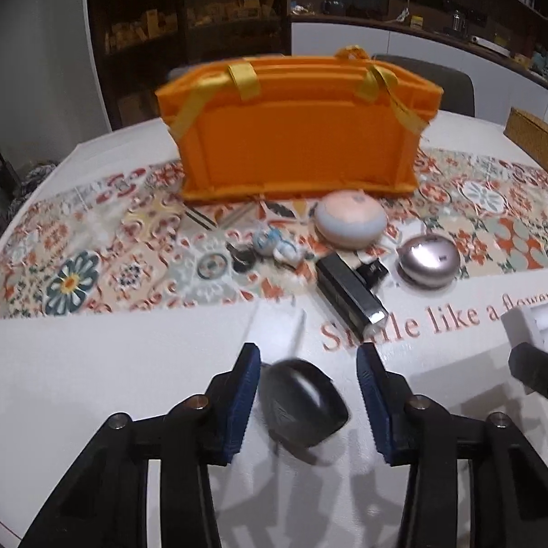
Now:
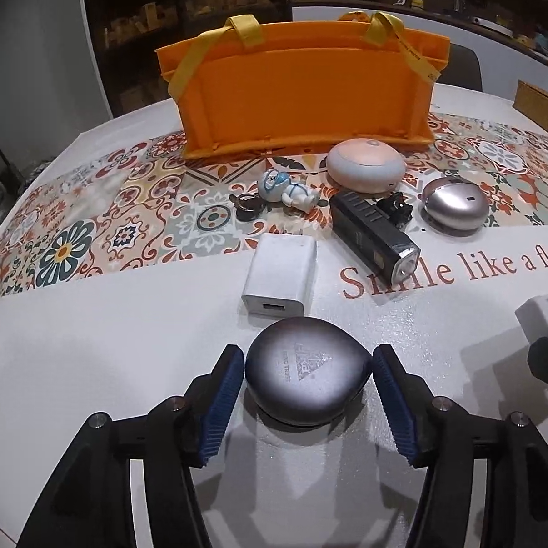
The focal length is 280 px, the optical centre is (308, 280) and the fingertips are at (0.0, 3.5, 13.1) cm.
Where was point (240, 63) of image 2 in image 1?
[237, 113]
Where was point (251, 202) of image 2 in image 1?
[246, 255]
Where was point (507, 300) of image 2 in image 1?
[467, 351]
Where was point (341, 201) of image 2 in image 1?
[325, 266]
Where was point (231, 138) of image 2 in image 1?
[227, 182]
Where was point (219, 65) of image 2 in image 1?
[217, 114]
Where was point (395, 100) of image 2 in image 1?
[383, 151]
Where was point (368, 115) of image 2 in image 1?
[357, 165]
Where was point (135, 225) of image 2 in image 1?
[139, 265]
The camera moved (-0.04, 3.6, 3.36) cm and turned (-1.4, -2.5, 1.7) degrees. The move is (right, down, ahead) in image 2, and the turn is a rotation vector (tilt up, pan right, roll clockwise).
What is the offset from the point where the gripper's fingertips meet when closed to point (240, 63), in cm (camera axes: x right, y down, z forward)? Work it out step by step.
Match in image 1: (237, 113)
Lens distortion: too large to triangulate
Estimated depth ≈ 19.4 cm
Right of the camera ≈ -6.2 cm
Down from the camera ≈ -19.8 cm
Offset = (right, down, depth) − fingertips = (-6.2, -19.8, 19.4) − (0.0, 3.5, 13.1) = (-6.2, -23.3, 6.3) cm
Between the fingers? no
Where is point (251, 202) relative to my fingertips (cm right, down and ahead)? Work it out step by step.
Match in image 1: (246, 255)
Lens distortion: small
With the camera's turn undone = (246, 255) rotated by (1.4, 2.5, -1.7) degrees = (258, 250)
Parallax in y = 250 − 202 = 48 px
Pixels from centre = 250 − 280 = -30 px
Depth = (focal length × move down − pixels from centre × move ahead) / parallax = (280 × 3.6 − (-30) × 3.36) / 48 = (1008 − (-100.8)) / 48 = 1108.8 / 48 = 23.1 cm
Right of the camera ≈ -4.9 cm
Down from the camera ≈ -6.7 cm
Offset = (right, down, depth) − fingertips = (-4.9, -6.7, 23.1) − (0.0, 3.5, 13.1) = (-4.9, -10.2, 10.0) cm
Between the fingers? no
